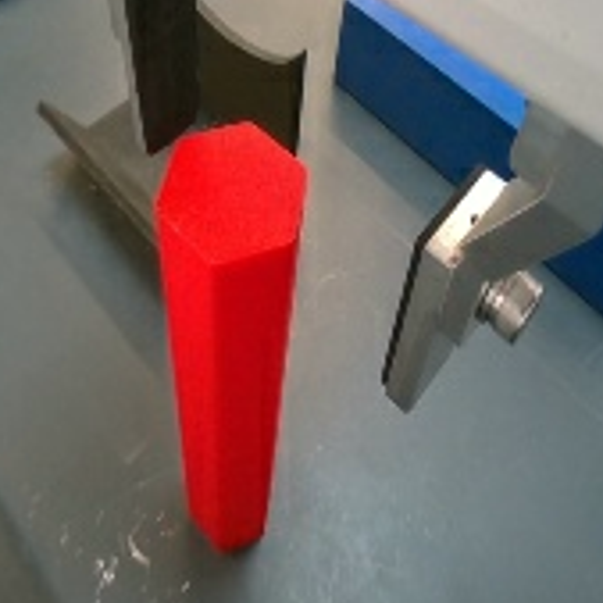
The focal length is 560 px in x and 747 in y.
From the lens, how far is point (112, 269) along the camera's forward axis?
0.317m

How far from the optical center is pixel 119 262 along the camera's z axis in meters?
0.320

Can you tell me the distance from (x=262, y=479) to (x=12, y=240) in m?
0.206

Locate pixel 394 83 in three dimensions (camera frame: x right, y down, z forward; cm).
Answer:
(6.0, -10.7, 37.8)

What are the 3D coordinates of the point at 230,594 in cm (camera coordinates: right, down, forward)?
(-3.1, 9.7, 23.9)

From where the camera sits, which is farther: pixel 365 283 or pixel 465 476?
pixel 365 283

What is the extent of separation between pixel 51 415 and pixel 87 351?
3.3 centimetres

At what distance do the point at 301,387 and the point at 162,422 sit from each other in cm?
7.3

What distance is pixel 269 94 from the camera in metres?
0.330

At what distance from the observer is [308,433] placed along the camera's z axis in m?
0.281

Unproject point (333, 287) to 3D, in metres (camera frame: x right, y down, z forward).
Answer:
(0.018, -0.006, 0.327)

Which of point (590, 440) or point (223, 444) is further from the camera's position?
point (590, 440)

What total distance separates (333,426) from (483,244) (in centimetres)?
18.4

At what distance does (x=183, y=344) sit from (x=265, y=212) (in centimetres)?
4.3

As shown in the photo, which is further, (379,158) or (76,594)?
(379,158)

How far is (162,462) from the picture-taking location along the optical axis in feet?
0.868

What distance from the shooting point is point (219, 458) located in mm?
191

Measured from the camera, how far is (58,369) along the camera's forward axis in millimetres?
283

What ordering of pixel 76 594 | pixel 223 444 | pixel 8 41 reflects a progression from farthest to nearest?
pixel 8 41
pixel 76 594
pixel 223 444

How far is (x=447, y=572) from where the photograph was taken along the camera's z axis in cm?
25.5

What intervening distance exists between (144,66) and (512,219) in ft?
0.308

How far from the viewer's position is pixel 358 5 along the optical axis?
376mm

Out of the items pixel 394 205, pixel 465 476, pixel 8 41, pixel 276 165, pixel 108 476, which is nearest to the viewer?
pixel 276 165
